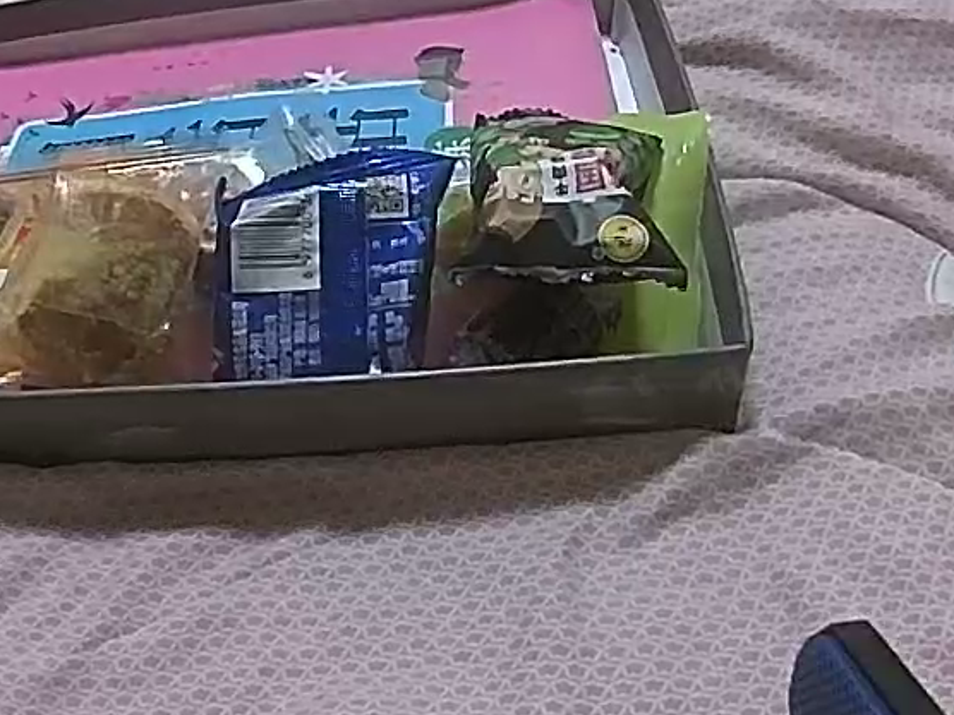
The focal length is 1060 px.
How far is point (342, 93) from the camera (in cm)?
37.1
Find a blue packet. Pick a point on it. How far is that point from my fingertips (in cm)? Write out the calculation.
Where the fingertips would meet: pixel (375, 621), depth ≈ 12.9 cm
Blue packet: pixel (325, 256), depth ≈ 24.9 cm
Forward = object depth - fingertip depth = 24.9 - 12.9 = 12.0 cm
Right of the fingertips ≈ -1.1 cm
Down from the fingertips ≈ -5.4 cm
Distance = √(forward² + right² + down²) = √(12.0² + (-1.1)² + (-5.4)²) = 13.2 cm
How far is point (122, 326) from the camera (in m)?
0.25
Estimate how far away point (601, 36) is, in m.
0.36
